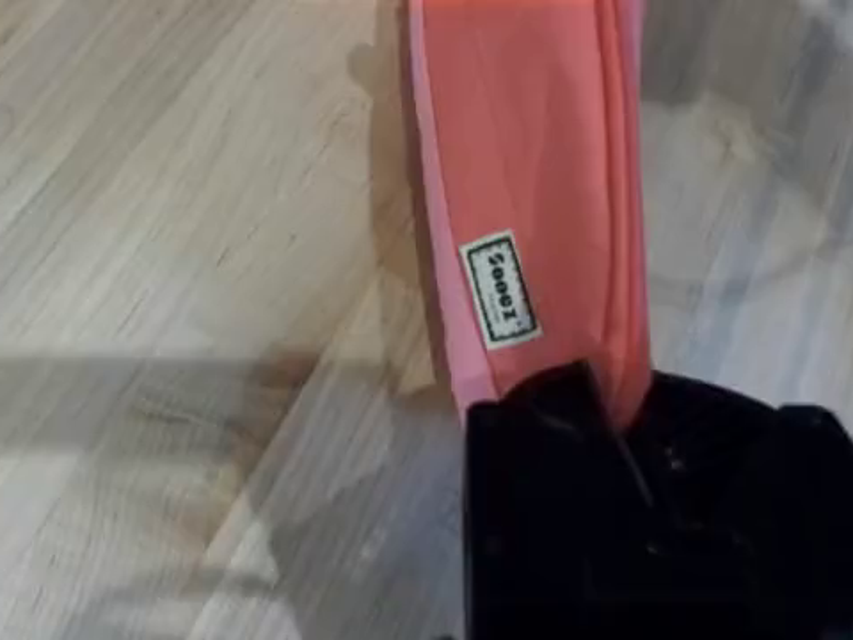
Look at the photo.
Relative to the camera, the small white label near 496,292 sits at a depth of 19.5 centimetres.
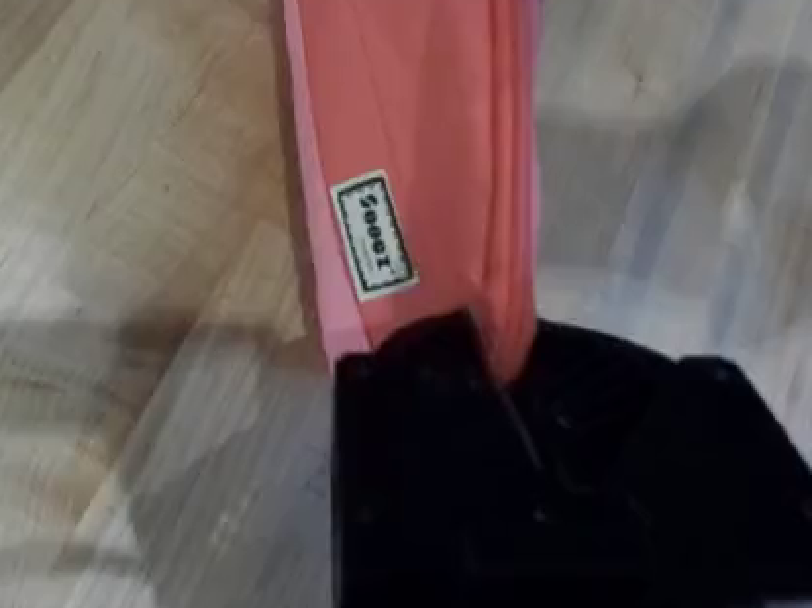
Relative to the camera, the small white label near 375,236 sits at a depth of 21.5 centimetres.
